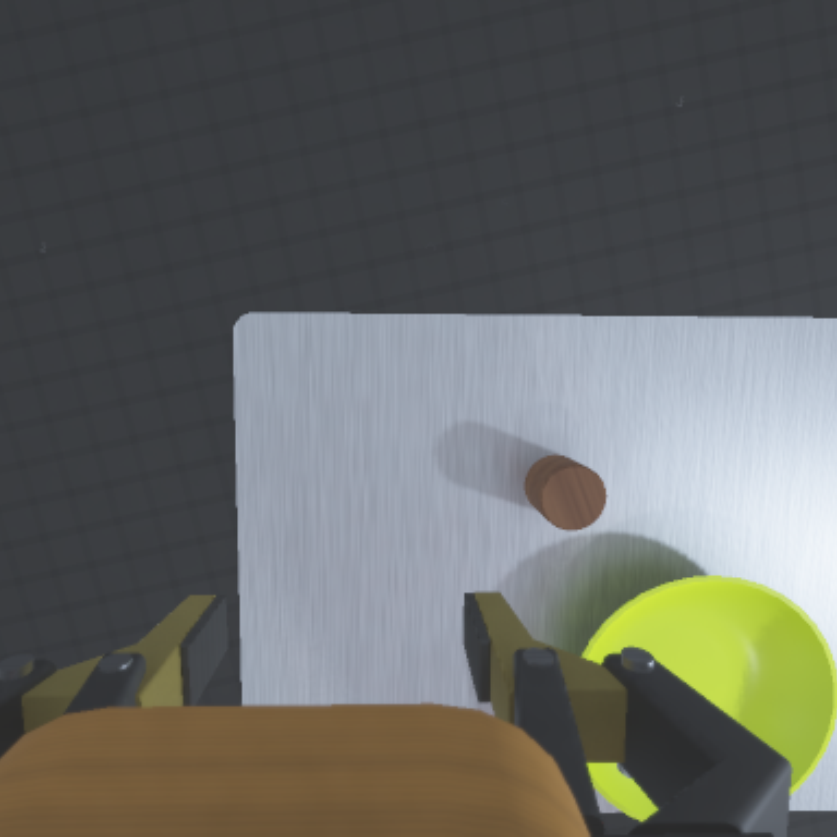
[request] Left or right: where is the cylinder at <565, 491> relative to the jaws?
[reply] right
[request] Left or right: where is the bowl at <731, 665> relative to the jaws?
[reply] right
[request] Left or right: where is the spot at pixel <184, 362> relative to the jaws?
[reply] left
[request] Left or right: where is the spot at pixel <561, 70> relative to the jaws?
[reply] right
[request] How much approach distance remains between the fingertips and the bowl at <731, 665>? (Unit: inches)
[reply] 7.3 inches
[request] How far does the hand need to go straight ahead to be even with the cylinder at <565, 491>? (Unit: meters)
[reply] 0.157 meters
